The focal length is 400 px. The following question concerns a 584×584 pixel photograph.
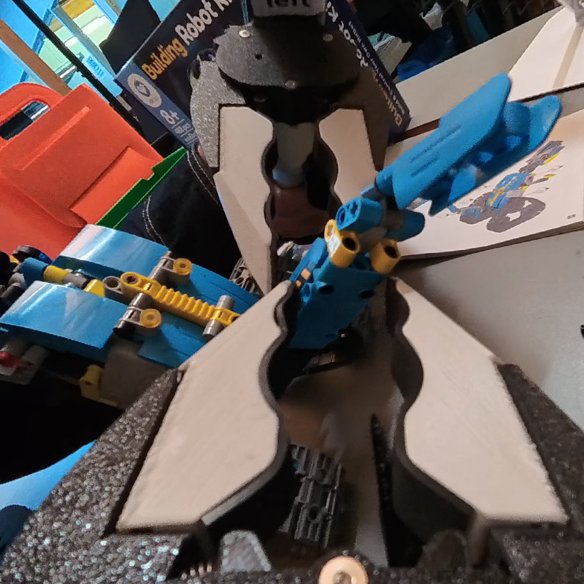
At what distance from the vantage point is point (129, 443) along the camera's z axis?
78mm

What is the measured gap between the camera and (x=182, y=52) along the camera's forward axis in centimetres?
49.5

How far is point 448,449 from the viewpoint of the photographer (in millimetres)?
68

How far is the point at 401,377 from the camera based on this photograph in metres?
0.106

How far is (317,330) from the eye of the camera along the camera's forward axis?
16.1 centimetres

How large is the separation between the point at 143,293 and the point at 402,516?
0.496 ft

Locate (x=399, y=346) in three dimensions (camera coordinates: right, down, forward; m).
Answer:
(0.029, 0.015, 0.102)

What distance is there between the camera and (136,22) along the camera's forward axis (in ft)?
4.264

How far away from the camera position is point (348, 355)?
0.848 ft

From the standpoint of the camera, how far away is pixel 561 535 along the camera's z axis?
52mm

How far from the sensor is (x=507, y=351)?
188mm

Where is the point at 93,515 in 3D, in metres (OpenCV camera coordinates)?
(-0.030, 0.036, 0.066)

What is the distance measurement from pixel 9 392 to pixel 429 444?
1.182 feet

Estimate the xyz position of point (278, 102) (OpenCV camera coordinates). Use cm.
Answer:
(-0.4, -9.4, 21.6)
